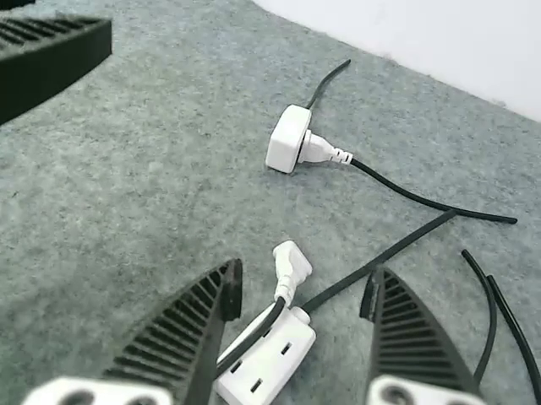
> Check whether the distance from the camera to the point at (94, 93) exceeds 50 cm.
no
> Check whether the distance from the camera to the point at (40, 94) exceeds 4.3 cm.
yes
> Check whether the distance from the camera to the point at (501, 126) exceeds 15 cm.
yes
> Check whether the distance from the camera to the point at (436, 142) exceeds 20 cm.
yes
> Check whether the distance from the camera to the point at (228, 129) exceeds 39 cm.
no
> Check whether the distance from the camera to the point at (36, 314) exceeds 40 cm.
no
